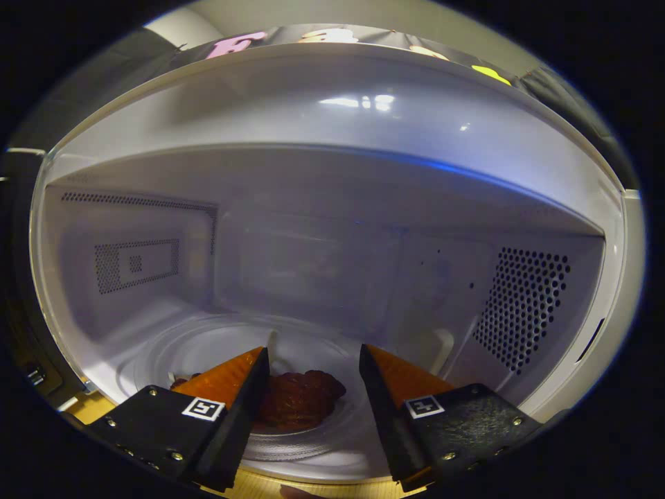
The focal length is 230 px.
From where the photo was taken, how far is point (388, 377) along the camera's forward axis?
93 mm

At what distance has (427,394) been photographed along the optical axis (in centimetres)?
7.2

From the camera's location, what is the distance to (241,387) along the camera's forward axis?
0.080 meters

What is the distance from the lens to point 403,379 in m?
0.088

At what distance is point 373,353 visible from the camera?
0.399 feet

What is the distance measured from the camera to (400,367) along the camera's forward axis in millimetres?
101

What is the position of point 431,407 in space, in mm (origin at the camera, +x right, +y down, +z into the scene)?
(38, 64, 56)

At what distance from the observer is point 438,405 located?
2.22 inches

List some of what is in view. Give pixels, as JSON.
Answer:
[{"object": "open microwave", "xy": [323, 207]}, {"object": "food", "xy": [299, 398]}, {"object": "glass turntable", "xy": [199, 350]}]

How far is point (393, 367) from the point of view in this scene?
0.103 m
